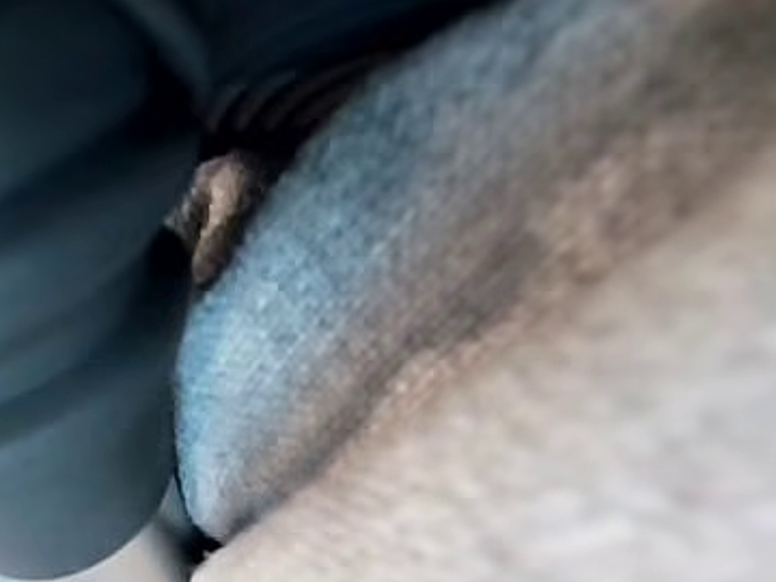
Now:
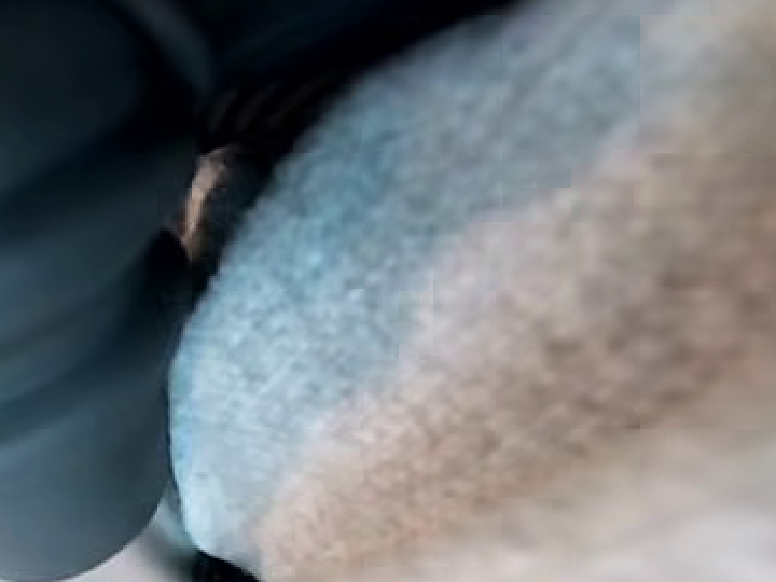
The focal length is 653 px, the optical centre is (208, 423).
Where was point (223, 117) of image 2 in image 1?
on the gripper
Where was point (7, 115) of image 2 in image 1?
on the gripper
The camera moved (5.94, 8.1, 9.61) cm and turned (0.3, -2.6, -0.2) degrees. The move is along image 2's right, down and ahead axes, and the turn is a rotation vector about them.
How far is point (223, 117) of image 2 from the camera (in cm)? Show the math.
Match in image 1: it moves with the camera, so can't triangulate
Depth ≈ 6.2 cm
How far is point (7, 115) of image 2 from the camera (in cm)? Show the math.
Match in image 1: it moves with the camera, so can't triangulate
Depth ≈ 4.1 cm
